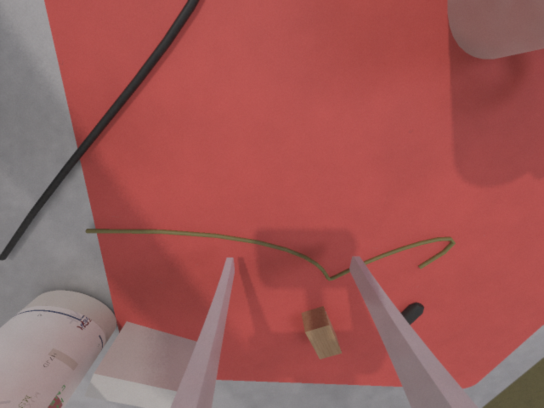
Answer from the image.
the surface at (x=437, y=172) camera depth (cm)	14
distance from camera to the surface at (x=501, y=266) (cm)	18
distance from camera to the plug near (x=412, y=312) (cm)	19
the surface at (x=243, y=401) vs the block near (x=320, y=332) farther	surface at (x=243, y=401)
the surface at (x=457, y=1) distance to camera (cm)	10
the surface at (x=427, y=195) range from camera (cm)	15
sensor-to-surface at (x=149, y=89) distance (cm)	11
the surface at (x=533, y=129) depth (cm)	13
